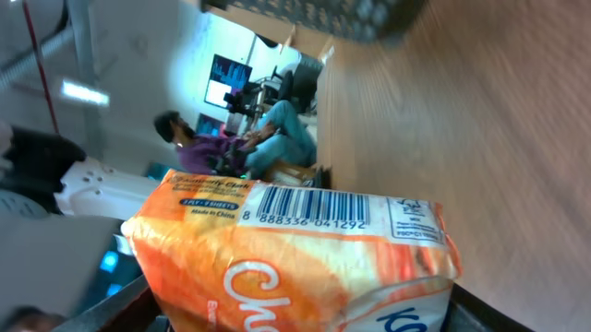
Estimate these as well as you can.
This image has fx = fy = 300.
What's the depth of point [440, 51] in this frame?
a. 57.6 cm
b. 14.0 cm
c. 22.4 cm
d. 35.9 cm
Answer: d
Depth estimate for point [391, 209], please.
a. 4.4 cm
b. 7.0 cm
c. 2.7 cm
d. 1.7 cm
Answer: b
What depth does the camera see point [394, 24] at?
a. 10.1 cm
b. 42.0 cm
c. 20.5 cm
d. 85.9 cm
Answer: b
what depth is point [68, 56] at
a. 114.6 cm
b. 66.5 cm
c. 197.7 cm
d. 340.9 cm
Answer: d
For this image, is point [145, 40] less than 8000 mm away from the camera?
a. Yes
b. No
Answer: a
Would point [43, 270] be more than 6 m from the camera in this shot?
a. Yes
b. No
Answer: b
